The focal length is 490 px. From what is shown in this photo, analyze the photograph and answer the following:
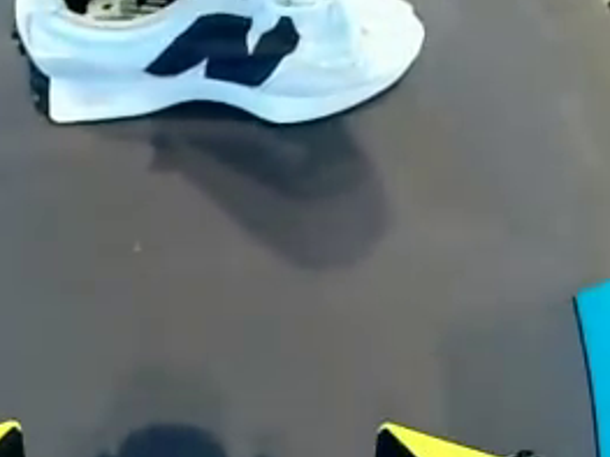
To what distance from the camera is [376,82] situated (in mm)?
340

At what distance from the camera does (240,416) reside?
0.270 meters

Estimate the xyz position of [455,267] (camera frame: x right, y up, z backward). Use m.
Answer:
(0.110, -0.027, -0.342)

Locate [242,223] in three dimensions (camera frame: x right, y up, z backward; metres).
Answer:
(-0.040, 0.003, -0.312)

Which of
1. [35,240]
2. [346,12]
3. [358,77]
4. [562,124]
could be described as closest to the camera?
[35,240]

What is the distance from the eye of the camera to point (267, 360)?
0.286m

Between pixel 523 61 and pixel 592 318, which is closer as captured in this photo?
pixel 592 318

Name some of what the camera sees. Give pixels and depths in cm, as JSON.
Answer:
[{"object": "shoe", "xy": [216, 42], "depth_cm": 28.0}]

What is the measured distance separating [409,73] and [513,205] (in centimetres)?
13.8

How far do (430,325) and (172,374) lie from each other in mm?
172

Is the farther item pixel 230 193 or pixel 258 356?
pixel 230 193

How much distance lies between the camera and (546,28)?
48.9 cm

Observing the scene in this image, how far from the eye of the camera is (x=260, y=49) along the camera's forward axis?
0.967ft

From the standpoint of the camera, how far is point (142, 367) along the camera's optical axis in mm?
265

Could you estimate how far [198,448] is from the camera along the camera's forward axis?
0.844 feet

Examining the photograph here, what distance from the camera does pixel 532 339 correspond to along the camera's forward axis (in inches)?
13.38

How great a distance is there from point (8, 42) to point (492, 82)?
0.423 meters
